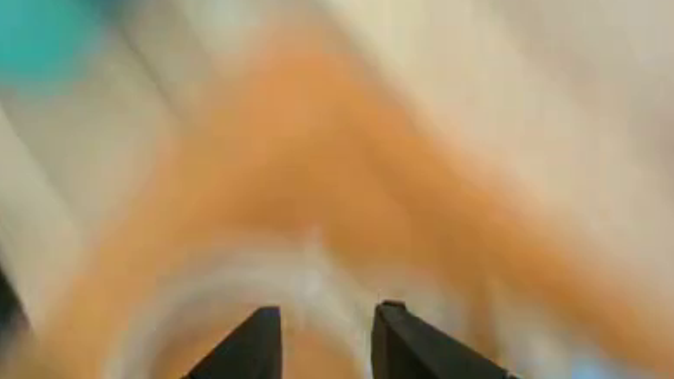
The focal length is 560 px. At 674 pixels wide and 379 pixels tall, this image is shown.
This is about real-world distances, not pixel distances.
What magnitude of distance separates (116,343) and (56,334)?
1.19 inches

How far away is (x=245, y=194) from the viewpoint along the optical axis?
21.1 centimetres

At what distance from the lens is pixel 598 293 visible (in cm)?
18.8

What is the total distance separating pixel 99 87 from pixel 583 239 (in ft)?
0.625

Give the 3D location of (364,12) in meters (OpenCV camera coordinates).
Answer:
(0.009, -0.063, 0.209)

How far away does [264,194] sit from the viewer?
0.210 meters

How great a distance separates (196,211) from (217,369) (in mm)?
148

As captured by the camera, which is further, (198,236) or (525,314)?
(198,236)

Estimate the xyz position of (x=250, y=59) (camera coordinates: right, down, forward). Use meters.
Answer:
(-0.034, -0.049, 0.215)

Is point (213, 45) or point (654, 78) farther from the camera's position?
point (213, 45)

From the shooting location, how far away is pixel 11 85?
0.233 m

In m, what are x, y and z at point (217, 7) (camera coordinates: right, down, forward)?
(-0.047, -0.071, 0.219)

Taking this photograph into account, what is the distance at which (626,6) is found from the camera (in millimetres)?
194

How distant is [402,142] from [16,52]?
172 mm

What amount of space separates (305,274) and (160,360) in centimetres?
6.9

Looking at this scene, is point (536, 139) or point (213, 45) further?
point (213, 45)

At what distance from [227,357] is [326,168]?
5.27 inches

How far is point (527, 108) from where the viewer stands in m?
0.196

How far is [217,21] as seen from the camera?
21.8cm

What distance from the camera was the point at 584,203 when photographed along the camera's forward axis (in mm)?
191

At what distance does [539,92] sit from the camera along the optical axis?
0.196 metres
